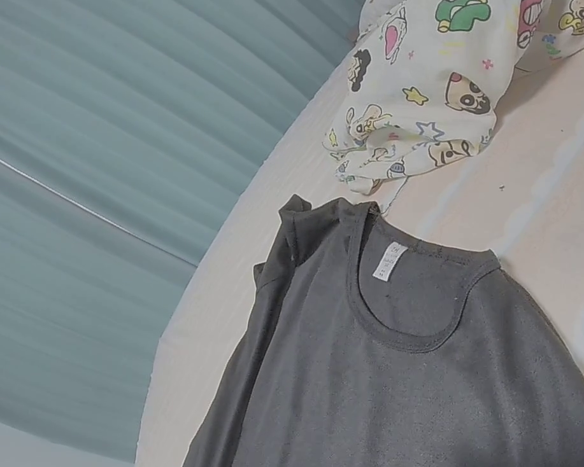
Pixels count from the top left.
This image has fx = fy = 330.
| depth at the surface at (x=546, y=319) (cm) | 11.4 |
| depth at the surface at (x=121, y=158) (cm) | 158.7 |
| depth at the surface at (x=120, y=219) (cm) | 165.8 |
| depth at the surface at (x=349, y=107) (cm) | 35.5 |
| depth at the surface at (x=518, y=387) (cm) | 10.4 |
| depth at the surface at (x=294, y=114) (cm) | 166.0 |
